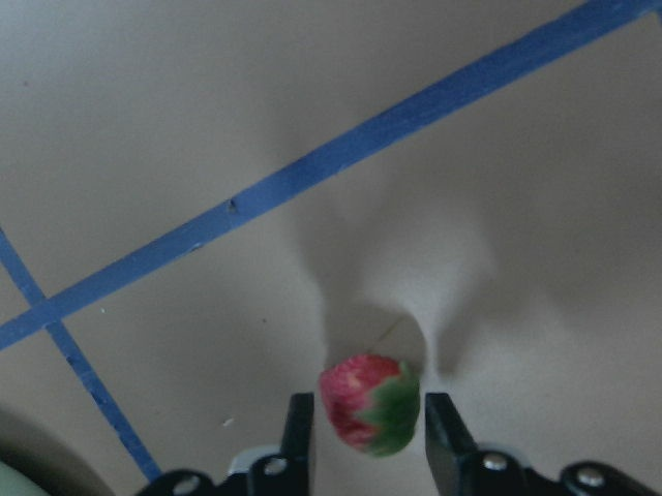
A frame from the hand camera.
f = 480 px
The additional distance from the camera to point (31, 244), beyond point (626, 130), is 6 cm.
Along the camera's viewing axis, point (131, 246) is 18 cm out.
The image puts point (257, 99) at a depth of 15 cm.
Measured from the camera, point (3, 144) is 18 cm away.
